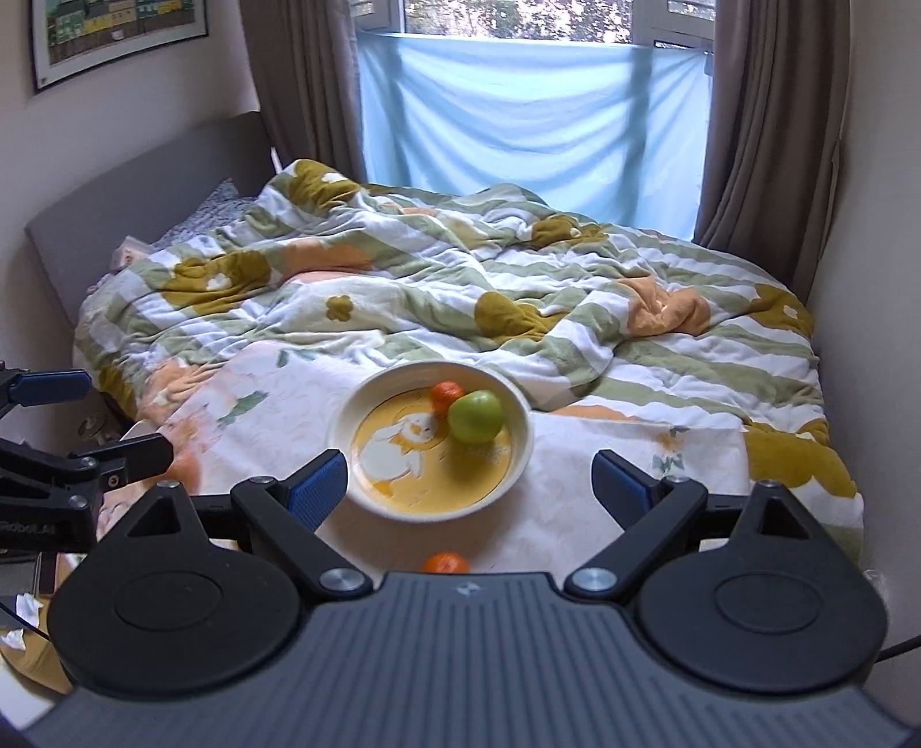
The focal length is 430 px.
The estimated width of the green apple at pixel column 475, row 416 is 5.0 cm.
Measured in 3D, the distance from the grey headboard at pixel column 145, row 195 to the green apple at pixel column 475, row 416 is 135.6 cm.
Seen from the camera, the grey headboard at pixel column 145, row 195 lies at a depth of 103.4 cm.
